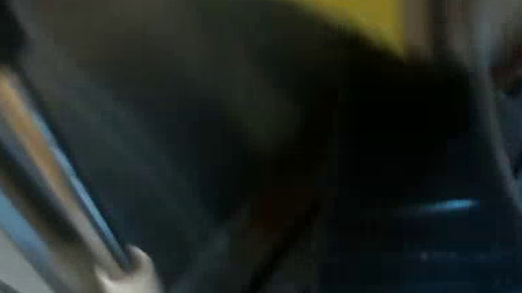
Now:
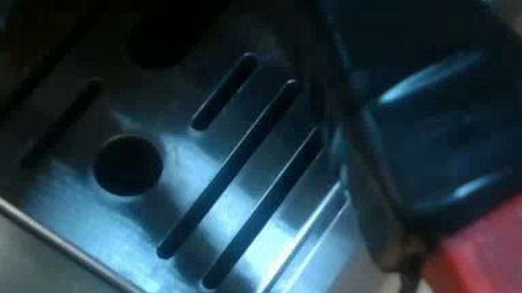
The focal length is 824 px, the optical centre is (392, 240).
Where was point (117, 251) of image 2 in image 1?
out of view
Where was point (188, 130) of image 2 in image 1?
hidden
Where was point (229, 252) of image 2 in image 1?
out of view
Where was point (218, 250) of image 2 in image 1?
out of view
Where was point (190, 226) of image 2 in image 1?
out of view
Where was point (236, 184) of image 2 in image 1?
out of view
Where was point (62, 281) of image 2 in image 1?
out of view
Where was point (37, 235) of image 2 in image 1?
out of view
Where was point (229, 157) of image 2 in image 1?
out of view
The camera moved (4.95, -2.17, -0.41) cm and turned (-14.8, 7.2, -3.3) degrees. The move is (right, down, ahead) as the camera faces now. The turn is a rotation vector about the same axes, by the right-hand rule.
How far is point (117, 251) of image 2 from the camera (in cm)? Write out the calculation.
Match in image 1: out of view, so can't triangulate
Depth by eye ≈ 23.2 cm
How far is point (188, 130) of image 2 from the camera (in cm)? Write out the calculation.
Match in image 1: hidden, so can't triangulate
Depth by eye ≈ 24.5 cm
